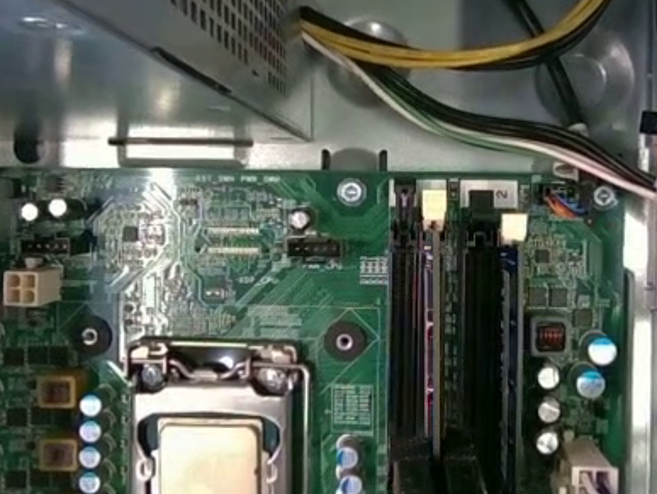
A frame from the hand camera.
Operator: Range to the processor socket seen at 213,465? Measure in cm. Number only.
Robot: 19.8
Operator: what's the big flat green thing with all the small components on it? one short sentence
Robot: It's a computer motherboard.
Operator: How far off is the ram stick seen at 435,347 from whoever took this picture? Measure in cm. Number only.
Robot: 18.5
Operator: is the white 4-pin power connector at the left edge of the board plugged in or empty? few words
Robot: Empty, nothing plugged in
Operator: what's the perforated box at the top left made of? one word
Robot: Metal
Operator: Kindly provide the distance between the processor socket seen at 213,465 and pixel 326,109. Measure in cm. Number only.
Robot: 10.8
